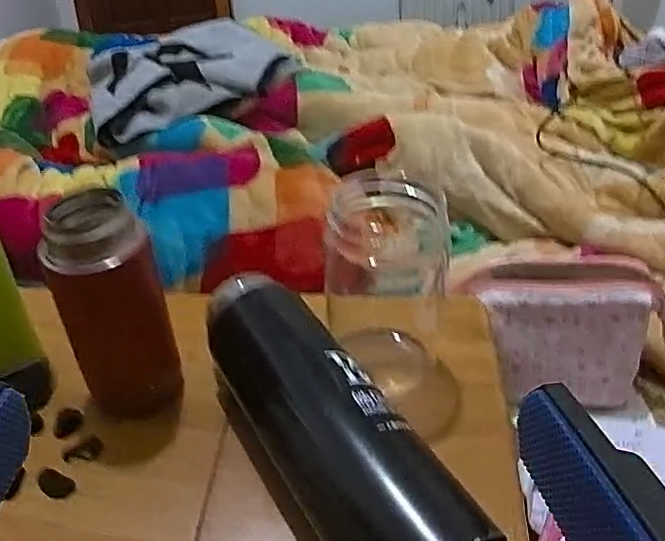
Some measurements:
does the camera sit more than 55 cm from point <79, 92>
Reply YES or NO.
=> YES
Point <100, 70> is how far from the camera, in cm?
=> Around 90.1 cm
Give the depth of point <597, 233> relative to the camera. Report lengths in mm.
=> Around 621 mm
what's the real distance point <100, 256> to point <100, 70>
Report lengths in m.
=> Around 0.765 m
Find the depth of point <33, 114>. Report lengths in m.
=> Around 0.957 m
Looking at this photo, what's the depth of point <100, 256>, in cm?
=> Around 27.2 cm
